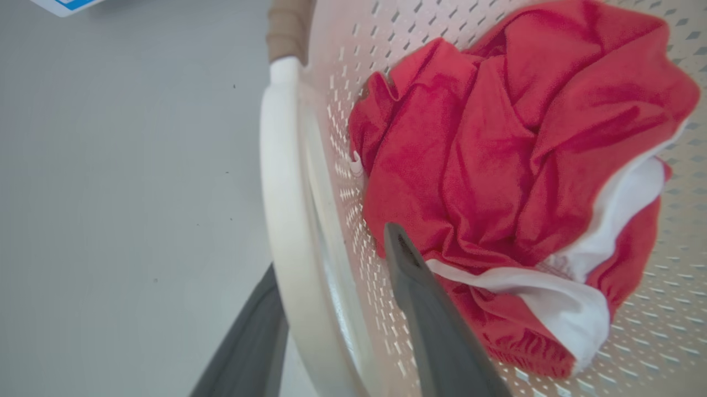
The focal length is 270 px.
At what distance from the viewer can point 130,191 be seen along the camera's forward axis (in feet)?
0.807

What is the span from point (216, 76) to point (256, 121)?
5.4 centimetres

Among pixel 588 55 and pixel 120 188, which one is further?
pixel 120 188

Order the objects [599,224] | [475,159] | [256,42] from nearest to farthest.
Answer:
[599,224]
[475,159]
[256,42]

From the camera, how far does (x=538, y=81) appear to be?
0.154 m

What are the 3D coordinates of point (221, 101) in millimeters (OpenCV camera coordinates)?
(-116, -80, 239)

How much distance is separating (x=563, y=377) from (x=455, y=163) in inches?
5.30

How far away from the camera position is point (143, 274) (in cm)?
25.0

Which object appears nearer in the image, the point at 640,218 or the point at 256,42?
the point at 640,218

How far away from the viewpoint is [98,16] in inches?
9.31

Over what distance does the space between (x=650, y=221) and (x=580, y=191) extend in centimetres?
3.6

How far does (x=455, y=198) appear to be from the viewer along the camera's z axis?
0.172 meters

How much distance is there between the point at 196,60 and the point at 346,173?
18.6cm

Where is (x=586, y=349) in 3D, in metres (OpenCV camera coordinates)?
(0.113, 0.076, 0.123)

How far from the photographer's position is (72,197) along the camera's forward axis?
0.248 metres

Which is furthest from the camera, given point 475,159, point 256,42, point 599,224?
point 256,42

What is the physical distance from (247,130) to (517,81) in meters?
0.209

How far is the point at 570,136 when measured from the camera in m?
0.138

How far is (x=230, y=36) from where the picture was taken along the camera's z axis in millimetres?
235

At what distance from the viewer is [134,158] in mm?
244

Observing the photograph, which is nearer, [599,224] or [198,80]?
[599,224]

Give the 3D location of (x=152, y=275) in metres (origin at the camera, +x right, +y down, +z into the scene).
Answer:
(-0.189, 0.080, 0.250)
